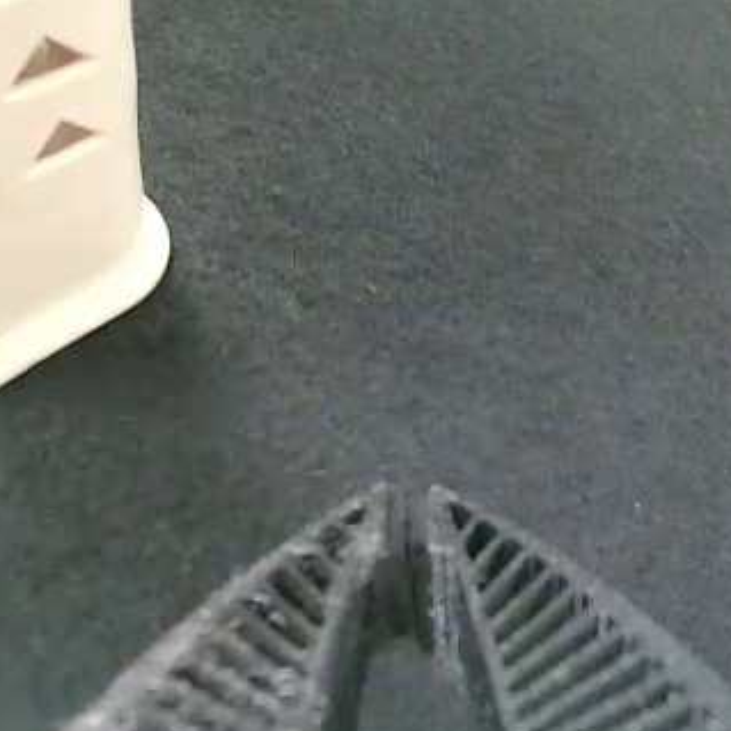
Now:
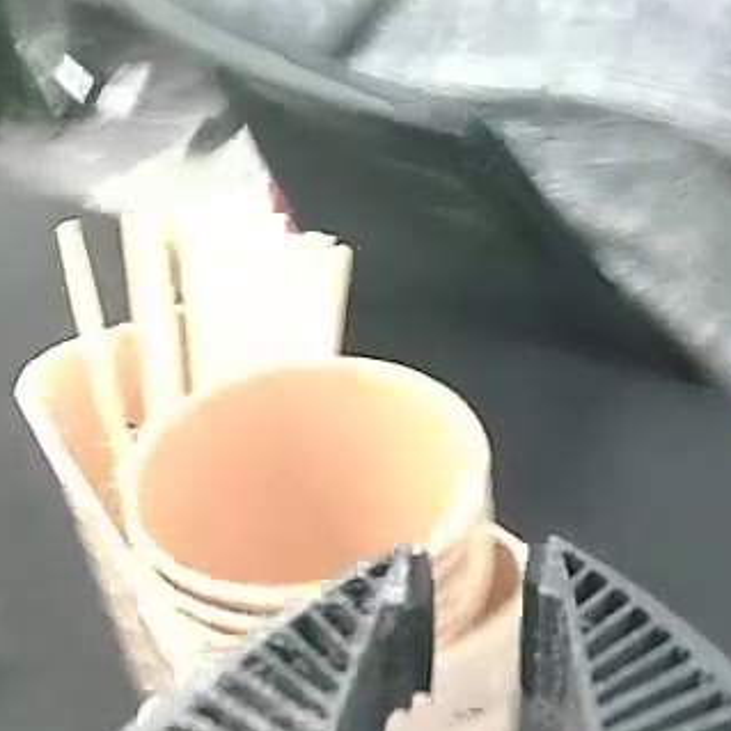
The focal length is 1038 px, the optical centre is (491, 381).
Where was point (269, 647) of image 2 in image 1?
on the gripper
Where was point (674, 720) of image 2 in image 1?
on the gripper
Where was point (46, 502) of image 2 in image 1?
out of view
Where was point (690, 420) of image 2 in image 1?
out of view
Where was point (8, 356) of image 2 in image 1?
out of view
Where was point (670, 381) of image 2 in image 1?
out of view
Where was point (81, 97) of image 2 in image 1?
out of view
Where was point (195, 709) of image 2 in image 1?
on the gripper
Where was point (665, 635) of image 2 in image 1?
on the gripper
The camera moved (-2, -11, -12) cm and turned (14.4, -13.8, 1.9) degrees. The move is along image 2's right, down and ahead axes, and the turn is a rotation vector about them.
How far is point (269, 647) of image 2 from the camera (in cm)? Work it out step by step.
In image 1: it moves with the camera, so can't triangulate
Estimated depth ≈ 10.8 cm
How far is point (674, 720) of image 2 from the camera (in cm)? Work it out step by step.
In image 1: it moves with the camera, so can't triangulate
Estimated depth ≈ 9.6 cm
